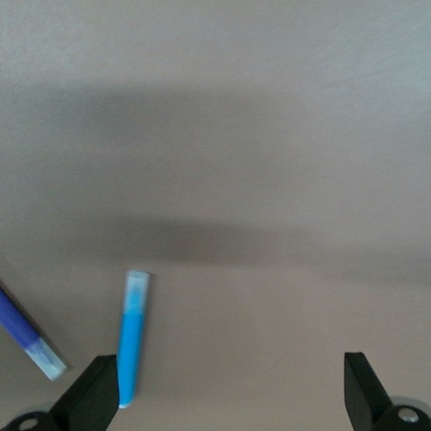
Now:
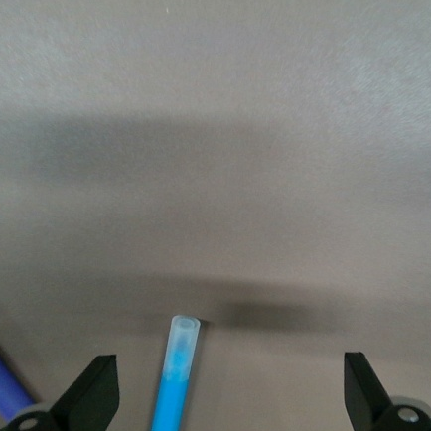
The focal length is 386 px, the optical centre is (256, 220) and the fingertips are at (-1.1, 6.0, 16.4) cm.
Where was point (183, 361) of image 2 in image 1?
[137, 301]
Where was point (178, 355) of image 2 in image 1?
[133, 297]
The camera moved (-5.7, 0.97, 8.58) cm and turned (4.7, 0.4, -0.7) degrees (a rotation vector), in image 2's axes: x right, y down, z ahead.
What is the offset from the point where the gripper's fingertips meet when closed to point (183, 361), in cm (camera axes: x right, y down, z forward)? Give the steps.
Same point in image 1: (137, 301)
Lens distortion: small
Corrected for the turn = (137, 301) rotated by (-4.7, -0.4, 0.7) degrees = (130, 333)
Parallax in x = 130 - 183 = -53 px
Pixels from centre = 130 - 256 = -126 px
Depth = (focal length * move right - pixels from centre * move ahead) / parallax = (386 * (-5.7) - (-126) * 8.58) / (-53) = (-2200.2 - (-1081.08)) / (-53) = -1119.12 / (-53) = 21.1 cm
Right of the camera = (x - centre x) * depth / focal length = (183 - 256) * 21.1 / 386 = -4.0 cm
Down from the camera = (y - centre y) * depth / focal length = (361 - 220) * 21.1 / 386 = 7.7 cm
Offset = (right, down, depth) - fingertips = (-4.0, 7.7, 21.1) - (-1.1, 6.0, 16.4) = (-2.9, 1.7, 4.7) cm
Between the fingers? no
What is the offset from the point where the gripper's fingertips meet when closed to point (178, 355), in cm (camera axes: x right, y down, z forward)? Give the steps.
Same point in image 1: (133, 297)
Lens distortion: small
Corrected for the turn = (133, 297) rotated by (-4.7, -0.4, 0.7) degrees = (126, 329)
Parallax in x = 126 - 178 = -52 px
Pixels from centre = 126 - 256 = -130 px
Depth = (focal length * move right - pixels from centre * move ahead) / parallax = (386 * (-5.7) - (-130) * 8.58) / (-52) = (-2200.2 - (-1115.4)) / (-52) = -1084.8 / (-52) = 20.9 cm
Right of the camera = (x - centre x) * depth / focal length = (178 - 256) * 20.9 / 386 = -4.2 cm
Down from the camera = (y - centre y) * depth / focal length = (355 - 220) * 20.9 / 386 = 7.3 cm
Offset = (right, down, depth) - fingertips = (-4.2, 7.3, 20.9) - (-1.1, 6.0, 16.4) = (-3.1, 1.3, 4.5) cm
Between the fingers? no
